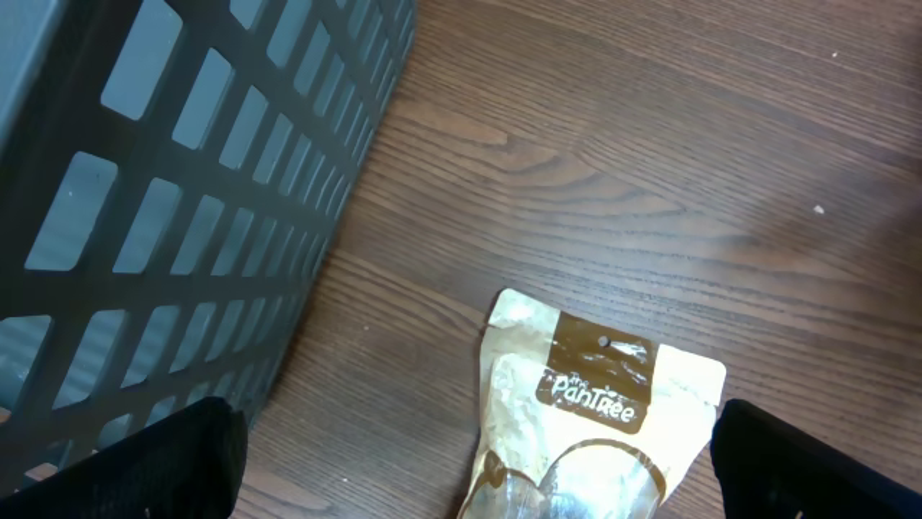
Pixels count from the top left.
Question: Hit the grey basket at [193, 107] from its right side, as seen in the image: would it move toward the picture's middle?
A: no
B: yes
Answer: A

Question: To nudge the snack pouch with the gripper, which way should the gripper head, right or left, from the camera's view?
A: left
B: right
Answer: B

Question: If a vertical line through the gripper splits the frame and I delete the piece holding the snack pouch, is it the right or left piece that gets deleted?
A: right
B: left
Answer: A

